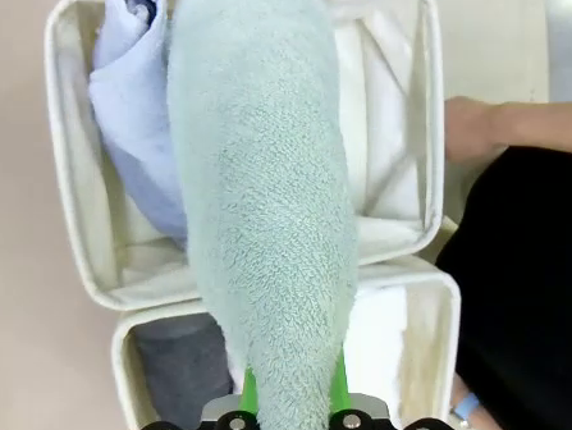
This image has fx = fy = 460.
Is the teal cloth at <268, 238> set back farther from the camera than the dark grey towel at <182, 358>?
nope
Which is at less depth: point <266, 353> or point <297, 161>?
Point <266, 353>, it seems.
Check which of point <259, 341> and point <453, 41> is farther from the camera.
Point <453, 41> is deeper.
